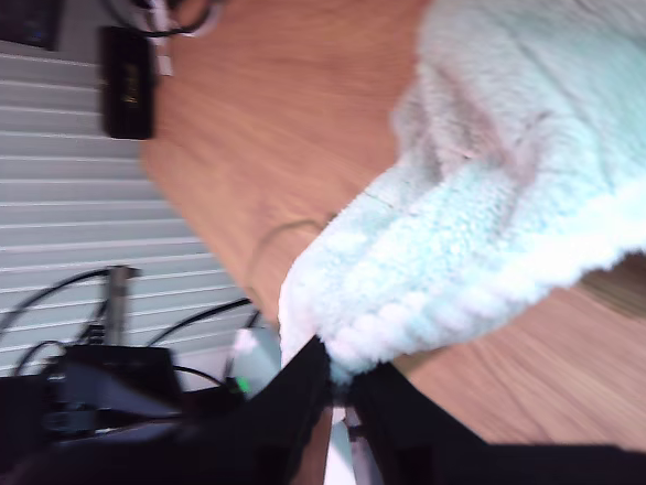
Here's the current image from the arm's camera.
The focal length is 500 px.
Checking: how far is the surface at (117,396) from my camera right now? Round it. 10 in.
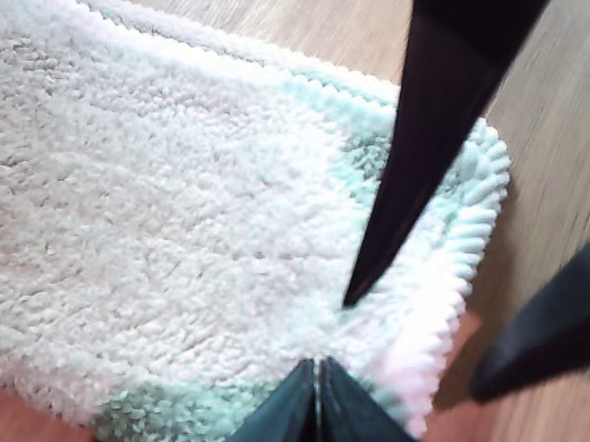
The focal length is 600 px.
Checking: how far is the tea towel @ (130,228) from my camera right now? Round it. 7 in.
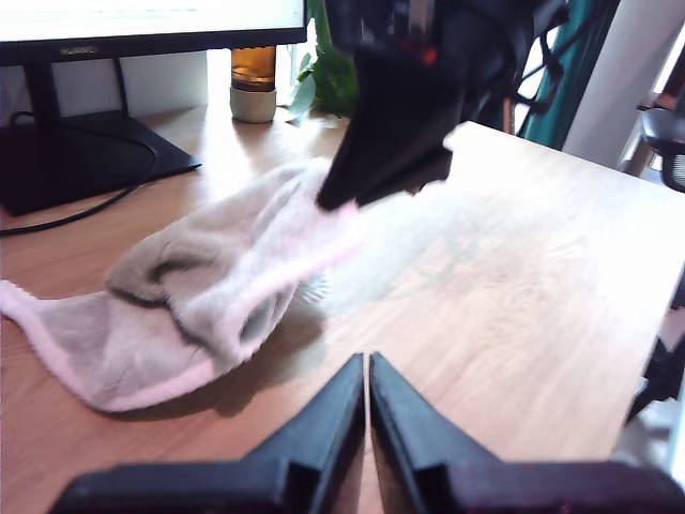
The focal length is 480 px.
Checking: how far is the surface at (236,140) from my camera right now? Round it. 23 in.
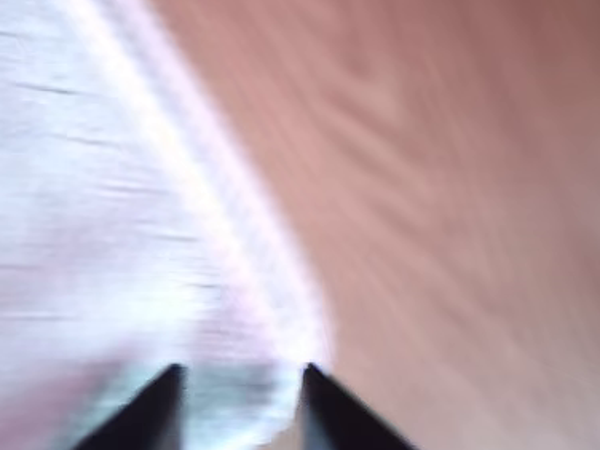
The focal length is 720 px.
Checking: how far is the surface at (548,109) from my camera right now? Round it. 11 in.
